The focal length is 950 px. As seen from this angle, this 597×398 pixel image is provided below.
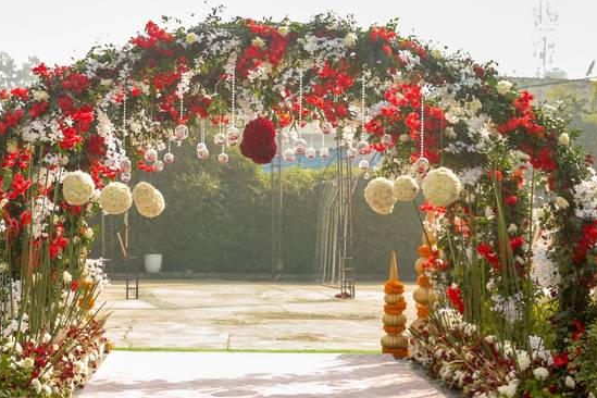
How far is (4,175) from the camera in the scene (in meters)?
8.06

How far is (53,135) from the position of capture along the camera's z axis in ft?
26.1

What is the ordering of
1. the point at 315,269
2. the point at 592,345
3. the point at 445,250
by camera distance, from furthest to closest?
the point at 315,269 → the point at 445,250 → the point at 592,345

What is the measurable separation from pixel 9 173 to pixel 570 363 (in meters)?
4.86

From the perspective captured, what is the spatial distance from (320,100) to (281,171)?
17.3m

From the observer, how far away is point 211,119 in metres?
9.47

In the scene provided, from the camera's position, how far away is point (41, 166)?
8.33m

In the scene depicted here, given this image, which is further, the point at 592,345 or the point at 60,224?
the point at 60,224

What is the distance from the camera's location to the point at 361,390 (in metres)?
9.15

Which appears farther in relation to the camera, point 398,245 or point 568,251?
point 398,245

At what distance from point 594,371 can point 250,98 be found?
391cm

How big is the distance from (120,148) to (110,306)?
9483 mm

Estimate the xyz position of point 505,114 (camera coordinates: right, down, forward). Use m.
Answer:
(1.73, -0.71, 8.06)

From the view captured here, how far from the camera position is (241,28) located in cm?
822

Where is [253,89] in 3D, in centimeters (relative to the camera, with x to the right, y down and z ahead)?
(-42, -103, 891)

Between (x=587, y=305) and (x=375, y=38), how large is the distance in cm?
279

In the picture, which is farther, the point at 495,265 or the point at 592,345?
the point at 495,265

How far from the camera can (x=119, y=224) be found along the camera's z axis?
26.7 meters

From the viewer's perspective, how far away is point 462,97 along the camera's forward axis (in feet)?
26.7

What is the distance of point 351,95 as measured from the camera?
29.1ft

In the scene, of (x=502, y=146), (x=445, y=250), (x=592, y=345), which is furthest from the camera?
(x=445, y=250)

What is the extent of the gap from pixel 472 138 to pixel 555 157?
893 mm

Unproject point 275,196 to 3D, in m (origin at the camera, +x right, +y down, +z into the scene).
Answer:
(-0.64, -0.08, 26.56)
